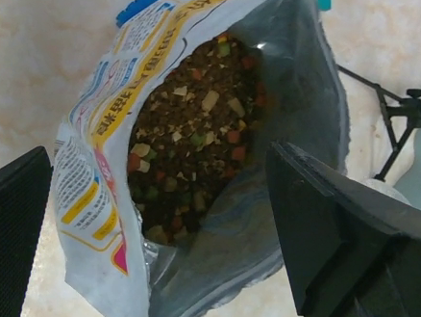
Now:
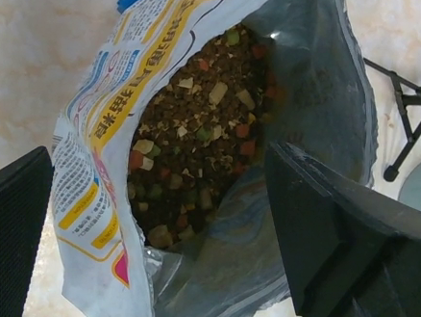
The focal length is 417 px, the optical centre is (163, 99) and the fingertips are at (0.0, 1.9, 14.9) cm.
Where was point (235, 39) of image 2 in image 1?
[226, 51]
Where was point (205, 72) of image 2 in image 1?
[198, 81]
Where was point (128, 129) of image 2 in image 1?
[127, 125]
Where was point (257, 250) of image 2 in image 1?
[244, 239]
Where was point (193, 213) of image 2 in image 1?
[187, 215]
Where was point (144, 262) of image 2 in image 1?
[142, 251]
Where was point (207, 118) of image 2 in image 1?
[200, 124]
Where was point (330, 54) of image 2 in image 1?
[309, 61]
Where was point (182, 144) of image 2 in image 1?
[176, 148]
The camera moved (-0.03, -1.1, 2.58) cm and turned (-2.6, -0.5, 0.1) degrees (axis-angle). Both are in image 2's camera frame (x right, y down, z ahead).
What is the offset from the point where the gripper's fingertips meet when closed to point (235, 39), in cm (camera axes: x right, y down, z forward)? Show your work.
Same point in image 1: (226, 51)
Lens distortion: small
With the camera's turn undone = (226, 51) rotated by (2.6, 0.5, -0.1) degrees = (230, 32)
Disparity in y = 32 − 39 = -7 px, too small to triangulate
Estimated depth ≈ 37.6 cm
Right of the camera = (x − centre x) × depth / focal length = (235 − 163) × 37.6 / 417 = 6.5 cm
Down from the camera = (y − centre y) × depth / focal length = (39 − 99) × 37.6 / 417 = -5.4 cm
Offset = (right, down, depth) − fingertips = (6.5, -5.4, 37.6) − (0.0, 1.9, 14.9) = (6.5, -7.3, 22.7) cm
Would closing now pinch that exact spot? no
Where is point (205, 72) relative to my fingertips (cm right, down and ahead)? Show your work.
Same point in image 1: (198, 81)
Lens distortion: small
With the camera's turn undone = (198, 81) rotated by (2.6, 0.5, -0.1) degrees = (202, 62)
Disparity in y = 62 − 72 = -10 px
Pixels from centre = 62 − 99 = -37 px
Depth = (focal length × move down − pixels from centre × move ahead) / disparity = (417 × (-1.1) − (-37) × 2.58) / (-10) = (-458.7 − (-95.46)) / (-10) = -363.24 / (-10) = 36.3 cm
Right of the camera = (x − centre x) × depth / focal length = (205 − 163) × 36.3 / 417 = 3.7 cm
Down from the camera = (y − centre y) × depth / focal length = (72 − 99) × 36.3 / 417 = -2.4 cm
Offset = (right, down, depth) − fingertips = (3.7, -2.4, 36.3) − (0.0, 1.9, 14.9) = (3.7, -4.3, 21.4) cm
Would closing now pinch that exact spot? no
